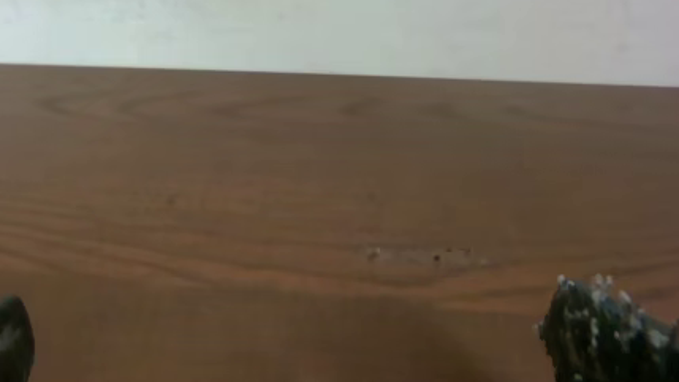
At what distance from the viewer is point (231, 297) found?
1.055 feet

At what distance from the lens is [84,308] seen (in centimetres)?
30.5

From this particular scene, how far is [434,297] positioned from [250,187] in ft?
0.55

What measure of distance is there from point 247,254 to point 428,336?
12.8 cm

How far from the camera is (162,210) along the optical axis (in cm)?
38.5

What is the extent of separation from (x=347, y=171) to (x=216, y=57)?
0.852ft

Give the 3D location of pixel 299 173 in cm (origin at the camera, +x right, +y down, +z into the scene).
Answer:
(-3.5, -1.5, 43.6)

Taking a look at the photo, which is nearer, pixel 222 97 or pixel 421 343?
pixel 421 343

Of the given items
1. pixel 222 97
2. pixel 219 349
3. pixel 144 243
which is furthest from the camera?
pixel 222 97

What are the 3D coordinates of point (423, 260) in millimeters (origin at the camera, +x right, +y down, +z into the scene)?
(55, 46, 361)

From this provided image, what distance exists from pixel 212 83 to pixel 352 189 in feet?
0.82

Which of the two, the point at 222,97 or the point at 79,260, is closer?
the point at 79,260

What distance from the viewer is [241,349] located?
291 mm

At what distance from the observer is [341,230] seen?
38.0 centimetres

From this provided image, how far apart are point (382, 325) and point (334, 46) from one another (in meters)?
0.37

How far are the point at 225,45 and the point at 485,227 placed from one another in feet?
1.20

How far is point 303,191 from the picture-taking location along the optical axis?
0.42 metres

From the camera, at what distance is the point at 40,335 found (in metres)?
0.29

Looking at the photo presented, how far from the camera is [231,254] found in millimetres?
352

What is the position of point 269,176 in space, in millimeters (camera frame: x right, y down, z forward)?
(-60, -12, 429)

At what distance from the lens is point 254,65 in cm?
60.0

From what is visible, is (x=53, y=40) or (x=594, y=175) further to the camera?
(x=53, y=40)

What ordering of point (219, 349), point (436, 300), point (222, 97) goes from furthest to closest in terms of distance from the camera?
point (222, 97), point (436, 300), point (219, 349)
